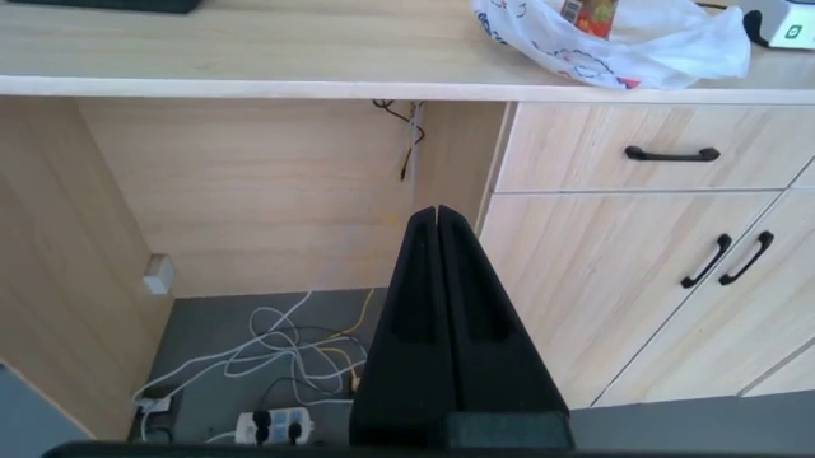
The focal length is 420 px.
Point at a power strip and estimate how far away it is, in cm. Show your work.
Location: (275, 420)
Edges: (236, 426), (313, 426)
Size in pixels = 313 - 236 = 77 px
Actual size: about 18.5 cm
Depth = focal length * actual size / size in pixels = 420 * 18.5 / 77 = 100.9 cm
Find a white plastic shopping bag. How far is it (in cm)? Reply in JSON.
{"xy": [662, 51], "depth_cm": 40.1}
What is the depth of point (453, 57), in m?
0.481
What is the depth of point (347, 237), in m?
1.208
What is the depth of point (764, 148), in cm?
54.4
